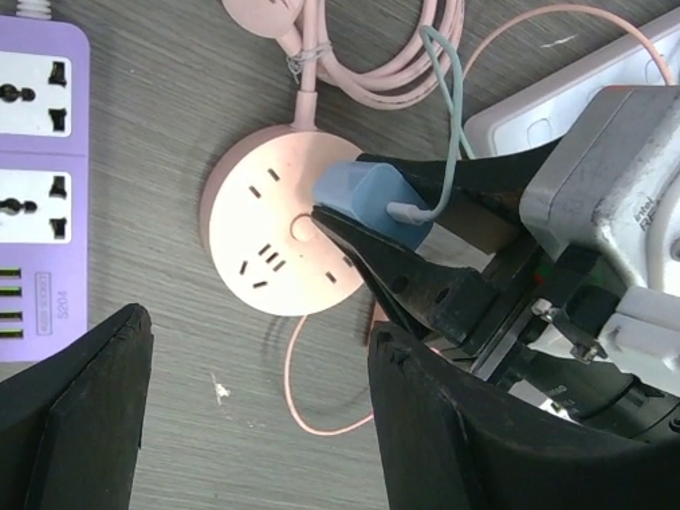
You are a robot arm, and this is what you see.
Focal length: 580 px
Gripper yanks the purple power strip @ (28, 54) sideways, camera view: which way does it go, left or right?
right
Placing a thin print of this photo face down on a lightbox and looking down through the paper, which side would the purple power strip @ (28, 54) appear on: right or left?
right
If you spun the picture half a turn, which of the purple power strip @ (28, 54) or the pale blue plug @ (357, 185) would sit lower in the frame?
the purple power strip
